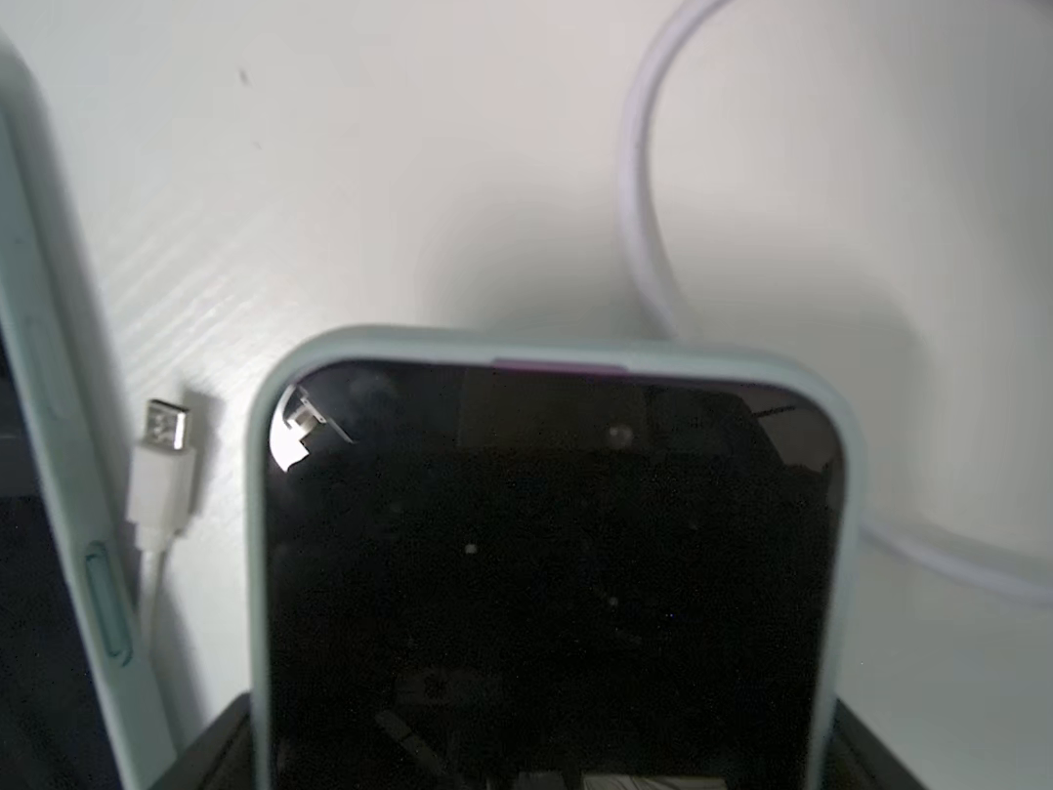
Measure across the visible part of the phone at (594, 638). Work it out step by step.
Real size: about 7.2 cm
Opposite edges: (254, 638), (836, 638)
Size in the image = 836 - 254 = 582 px
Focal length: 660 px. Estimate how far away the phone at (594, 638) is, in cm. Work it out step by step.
Depth = focal length * real size / size in the image = 660 * 7.2 / 582 = 8.2 cm
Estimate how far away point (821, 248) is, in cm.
10.9
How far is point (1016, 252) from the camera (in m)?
0.105
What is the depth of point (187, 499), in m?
0.122
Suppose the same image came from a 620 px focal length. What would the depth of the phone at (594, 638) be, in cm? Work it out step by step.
Depth = focal length * real size / size in the image = 620 * 7.2 / 582 = 7.7 cm
